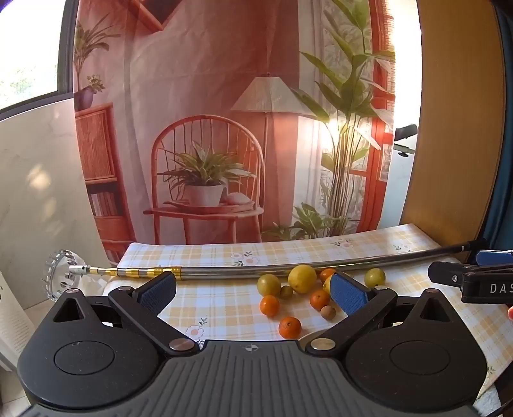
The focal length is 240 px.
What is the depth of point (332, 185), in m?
0.85
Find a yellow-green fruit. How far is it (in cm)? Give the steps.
Position in the image: (301, 277)
Edges: (292, 288), (313, 268)
Span in pixels = sqrt((313 - 292)**2 + (288 - 268)**2) = 29 px
Physical span ~ 5.7 cm
Distance = focal length * physical span / span in pixels = 240 * 5.7 / 29 = 47.2 cm
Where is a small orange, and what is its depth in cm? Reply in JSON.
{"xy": [269, 304], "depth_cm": 40.3}
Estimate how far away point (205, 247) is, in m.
0.62
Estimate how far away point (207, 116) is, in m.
0.74
